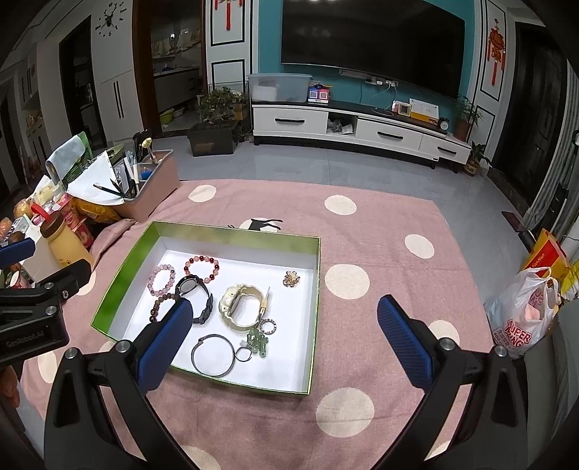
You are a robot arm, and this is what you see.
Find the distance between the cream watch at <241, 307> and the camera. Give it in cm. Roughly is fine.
30 centimetres
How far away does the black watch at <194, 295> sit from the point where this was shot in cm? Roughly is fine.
31 centimetres
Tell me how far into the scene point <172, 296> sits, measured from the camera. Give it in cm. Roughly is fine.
30 centimetres
